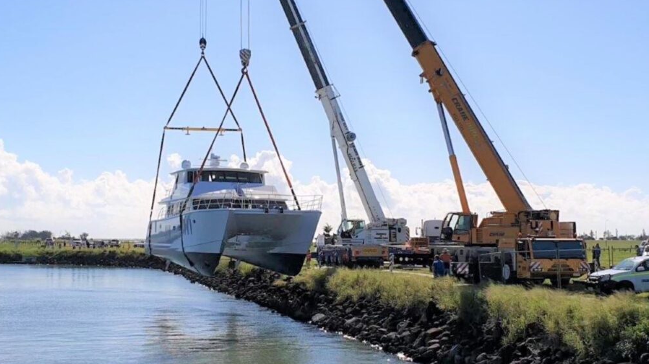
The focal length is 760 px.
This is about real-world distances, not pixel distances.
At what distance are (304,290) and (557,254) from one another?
1510cm

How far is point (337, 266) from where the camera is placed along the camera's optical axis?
4072 centimetres

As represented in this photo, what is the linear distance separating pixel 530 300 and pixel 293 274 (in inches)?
855

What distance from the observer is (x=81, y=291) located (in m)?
51.6

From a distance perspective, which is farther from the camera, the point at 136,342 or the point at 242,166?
the point at 242,166

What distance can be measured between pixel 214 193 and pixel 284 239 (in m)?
4.37

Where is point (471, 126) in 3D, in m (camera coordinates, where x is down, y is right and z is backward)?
(-2.10, 5.57, -28.99)

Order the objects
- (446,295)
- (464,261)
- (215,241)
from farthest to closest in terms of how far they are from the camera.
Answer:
(215,241), (464,261), (446,295)

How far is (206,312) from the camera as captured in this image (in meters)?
38.4

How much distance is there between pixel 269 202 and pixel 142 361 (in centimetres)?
1729

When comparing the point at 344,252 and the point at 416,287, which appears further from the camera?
the point at 344,252

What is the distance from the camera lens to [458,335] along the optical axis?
854 inches

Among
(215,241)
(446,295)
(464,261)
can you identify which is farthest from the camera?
(215,241)

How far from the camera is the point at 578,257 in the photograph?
1017 inches

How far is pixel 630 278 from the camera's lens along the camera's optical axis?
23.0 meters

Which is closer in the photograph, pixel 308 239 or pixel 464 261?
pixel 464 261

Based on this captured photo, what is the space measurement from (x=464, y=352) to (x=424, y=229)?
22638 millimetres

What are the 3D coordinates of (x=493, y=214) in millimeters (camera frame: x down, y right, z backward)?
(1226, 6450, -29214)

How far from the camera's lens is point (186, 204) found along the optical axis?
41.7 metres

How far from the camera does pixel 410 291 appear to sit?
26.5 metres

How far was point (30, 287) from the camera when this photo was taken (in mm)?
54211

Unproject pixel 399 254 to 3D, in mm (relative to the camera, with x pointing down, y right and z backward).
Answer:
(3423, 3514, -35906)

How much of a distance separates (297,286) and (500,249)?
14.0m
